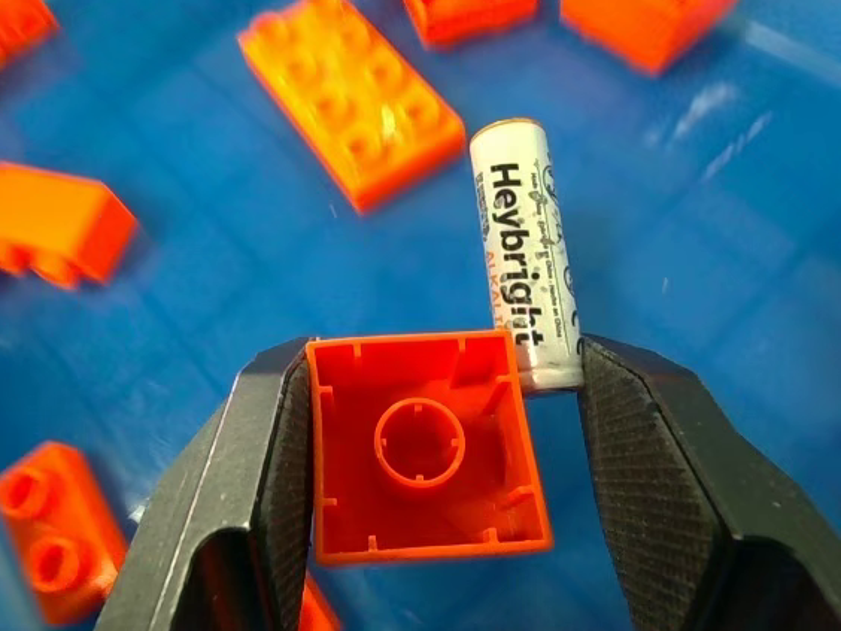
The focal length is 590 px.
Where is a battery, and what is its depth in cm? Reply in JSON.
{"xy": [533, 245], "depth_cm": 10.7}
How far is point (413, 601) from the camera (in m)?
0.11
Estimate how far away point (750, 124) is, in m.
0.14
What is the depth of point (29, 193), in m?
0.15
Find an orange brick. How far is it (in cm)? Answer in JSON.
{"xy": [427, 467], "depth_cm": 9.8}
